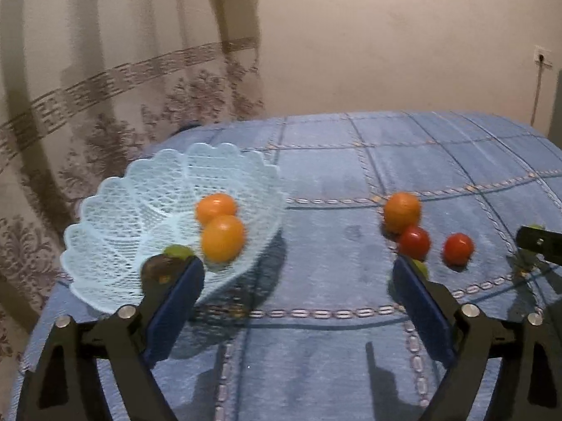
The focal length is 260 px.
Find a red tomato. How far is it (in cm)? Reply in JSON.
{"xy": [414, 242], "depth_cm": 19.0}
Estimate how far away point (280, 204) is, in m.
0.20
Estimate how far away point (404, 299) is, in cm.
9.8
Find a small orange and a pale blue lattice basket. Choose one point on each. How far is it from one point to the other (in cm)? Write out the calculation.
Small orange: pixel (217, 204), depth ~ 22.8 cm
Pale blue lattice basket: pixel (143, 211), depth ~ 25.5 cm
Gap in the image plane ~ 10.3 cm
Depth gap = 25.5 - 22.8 = 2.7 cm
Total distance = sqrt(gap in the image plane**2 + depth gap**2) = sqrt(10.3**2 + 2.7**2) = 10.6 cm
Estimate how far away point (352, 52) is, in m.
0.97
